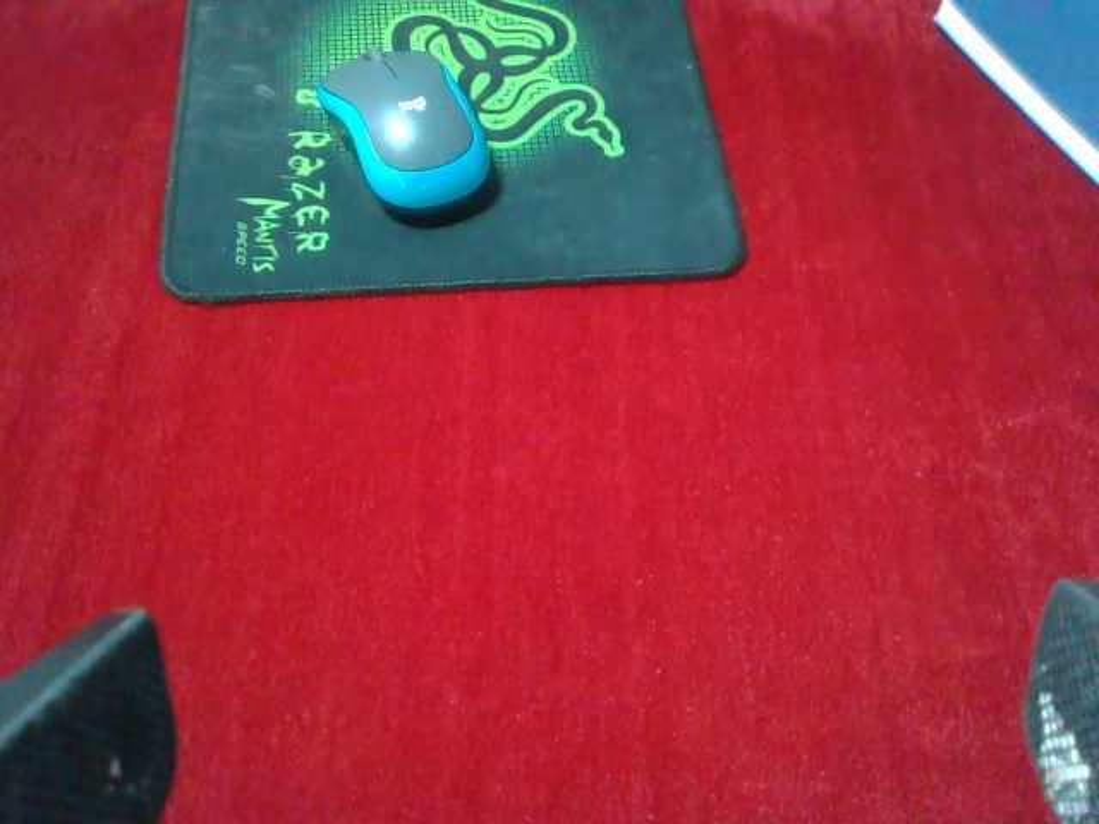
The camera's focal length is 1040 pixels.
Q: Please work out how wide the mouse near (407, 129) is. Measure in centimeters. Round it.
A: 5 cm
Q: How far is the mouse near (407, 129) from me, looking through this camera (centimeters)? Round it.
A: 43 cm
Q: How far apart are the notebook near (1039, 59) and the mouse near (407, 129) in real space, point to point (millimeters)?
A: 299 mm
